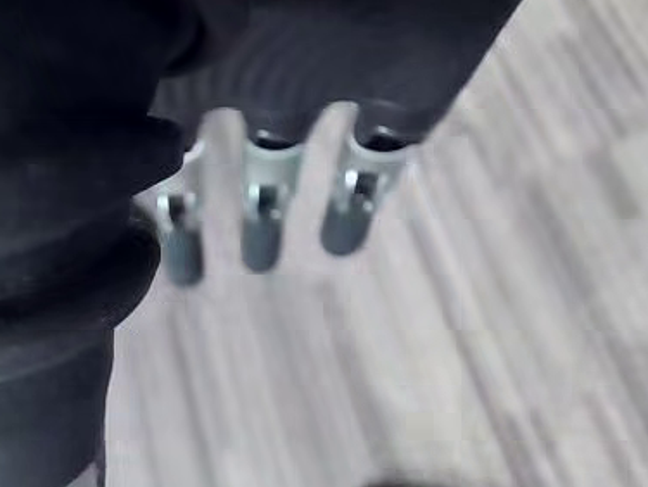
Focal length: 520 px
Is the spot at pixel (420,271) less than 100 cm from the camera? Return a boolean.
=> True
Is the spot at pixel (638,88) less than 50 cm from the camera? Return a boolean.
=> False
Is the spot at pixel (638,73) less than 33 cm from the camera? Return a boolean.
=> False
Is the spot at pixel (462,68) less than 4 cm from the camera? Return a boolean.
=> False
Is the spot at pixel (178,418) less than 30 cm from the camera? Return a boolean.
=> False
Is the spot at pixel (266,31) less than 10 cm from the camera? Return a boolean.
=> True
